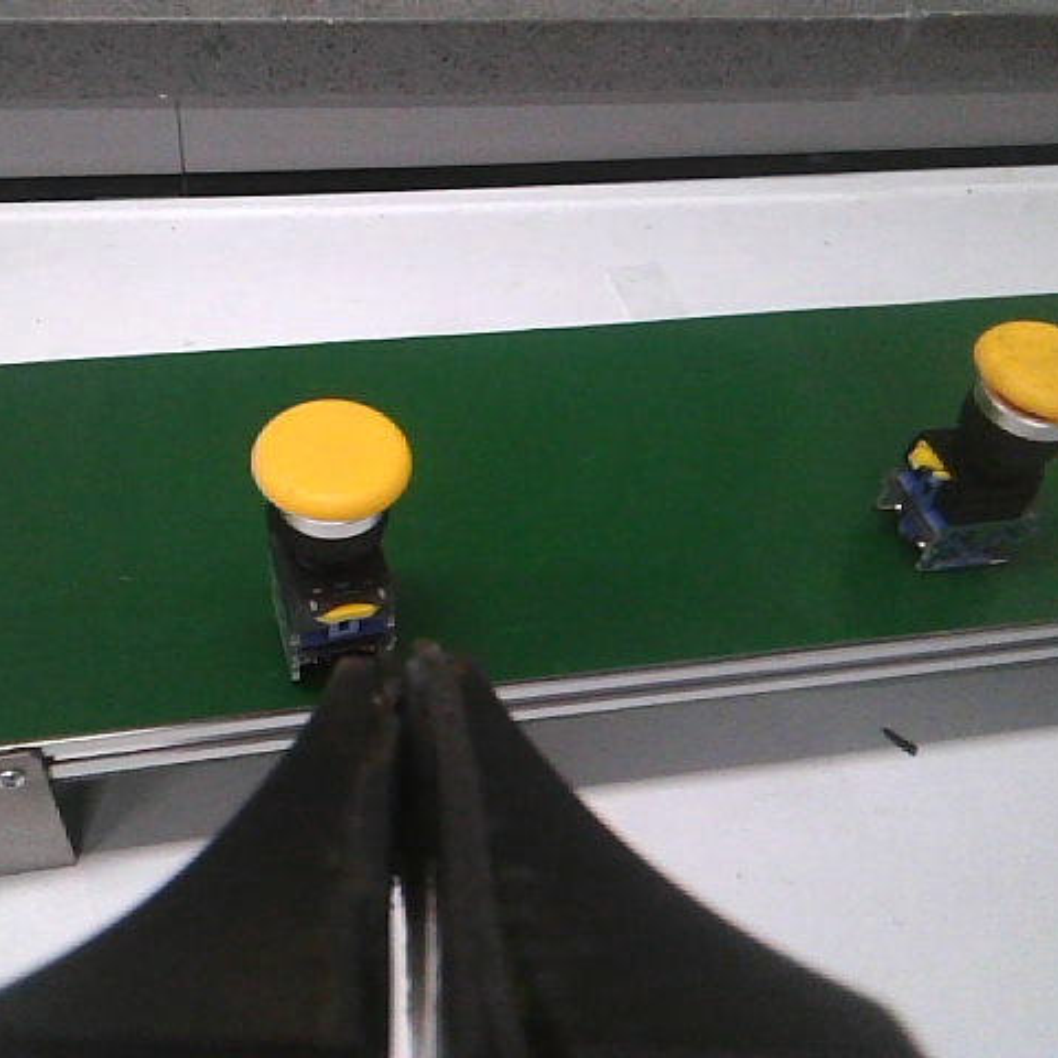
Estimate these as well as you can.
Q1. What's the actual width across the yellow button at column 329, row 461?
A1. 3.9 centimeters

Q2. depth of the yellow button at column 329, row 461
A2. 26.2 centimeters

